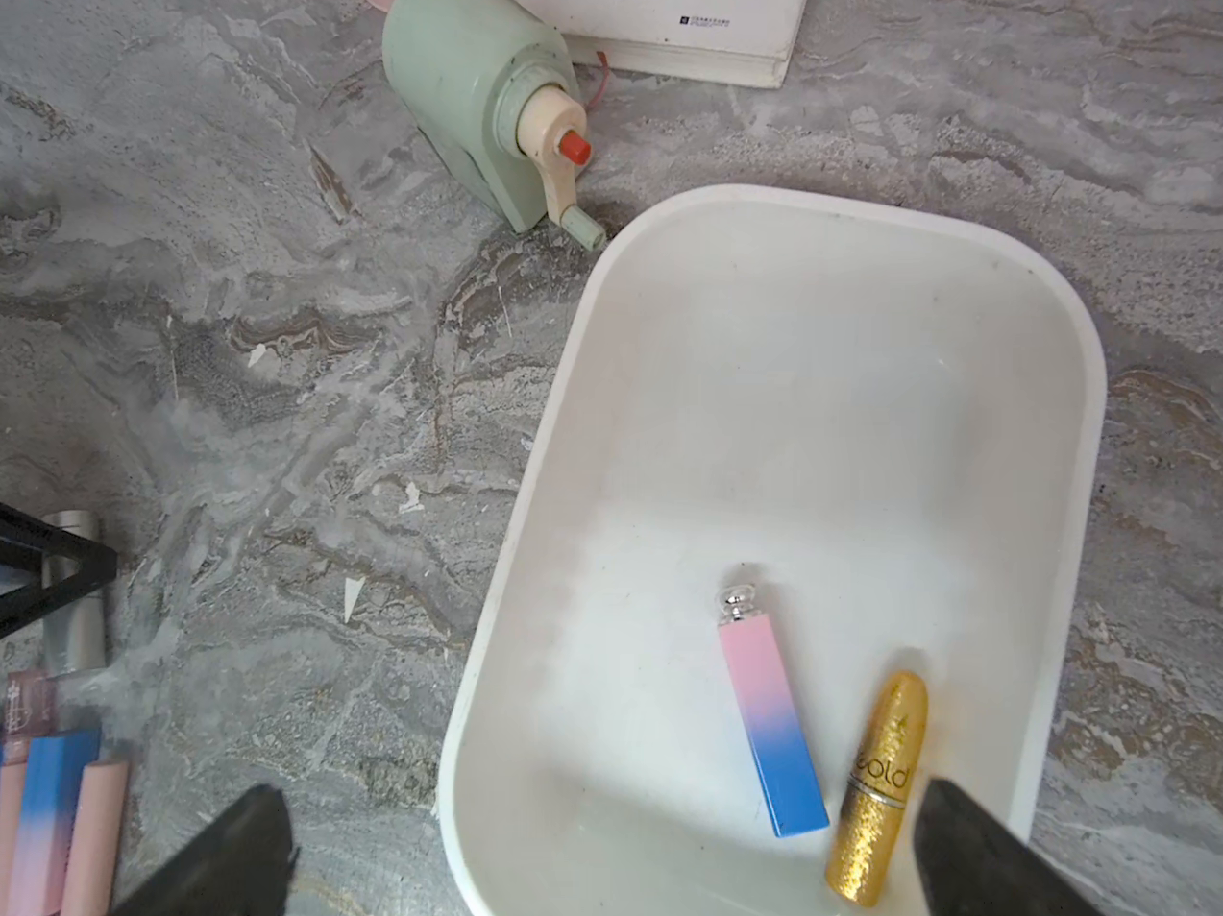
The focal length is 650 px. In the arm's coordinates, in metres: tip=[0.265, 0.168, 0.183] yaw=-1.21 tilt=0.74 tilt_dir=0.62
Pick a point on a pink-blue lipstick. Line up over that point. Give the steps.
Pink-blue lipstick: at (776, 725)
Going straight down, the gripper lands at: (709, 705)
Gap right in the image ≈ 0.025 m
Gap up in the image ≈ -0.004 m
Image right, in the arm's axes = (cos(yaw), sin(yaw)) = (cos(-1.21), sin(-1.21)) = (0.353, -0.936)
Image up, in the arm's axes = (-sin(yaw), cos(yaw)) = (0.936, 0.353)
Move = gap right × image right + gap up × image up = 0.025 × (0.353, -0.936) + (-0.004) × (0.936, 0.353) = (0.005, -0.025) m
Goal = tip + move = (0.265, 0.168) + (0.005, -0.025) = (0.270, 0.143) m
Length of the move = √(0.005² + (-0.025)²) = 0.025 m
Already lined up (within 0.02 m)? 0.025 ≥ 0.02, so no
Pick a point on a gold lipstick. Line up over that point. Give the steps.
Gold lipstick: at (881, 782)
Going straight down, the gripper lands at: (709, 705)
Gap right in the image ≈ 0.061 m
Gap up in the image ≈ -0.021 m
Image right, in the arm's axes = (cos(yaw), sin(yaw)) = (cos(-1.21), sin(-1.21)) = (0.353, -0.936)
Image up, in the arm's axes = (-sin(yaw), cos(yaw)) = (0.936, 0.353)
Move = gap right × image right + gap up × image up = 0.061 × (0.353, -0.936) + (-0.021) × (0.936, 0.353) = (0.002, -0.065) m
Goal = tip + move = (0.265, 0.168) + (0.002, -0.065) = (0.267, 0.103) m
Length of the move = √(0.002² + (-0.065)²) = 0.065 m
Already lined up (within 0.02 m)? 0.065 ≥ 0.02, so no
